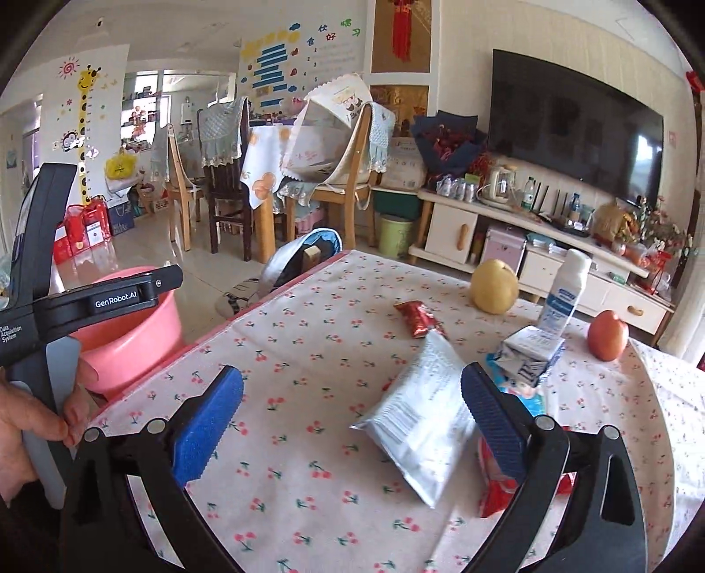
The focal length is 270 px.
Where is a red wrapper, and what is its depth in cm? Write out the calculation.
Pixel: (419, 318)
Opposite edges: (407, 326), (431, 313)
Size in the image = sqrt((431 - 407)^2 + (326 - 313)^2) = 27 px
Physical size ≈ 3.5 cm
Depth = focal length * physical size / size in the image = 270 * 3.5 / 27 = 35.0 cm
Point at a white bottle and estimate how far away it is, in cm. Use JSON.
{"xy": [566, 287], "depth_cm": 28.8}
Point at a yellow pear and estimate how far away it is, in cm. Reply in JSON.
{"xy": [494, 287], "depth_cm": 35.8}
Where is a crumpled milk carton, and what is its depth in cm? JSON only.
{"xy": [529, 348], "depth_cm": 21.8}
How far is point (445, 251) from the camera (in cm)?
143.5
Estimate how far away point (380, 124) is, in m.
1.21
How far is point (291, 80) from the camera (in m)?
1.74
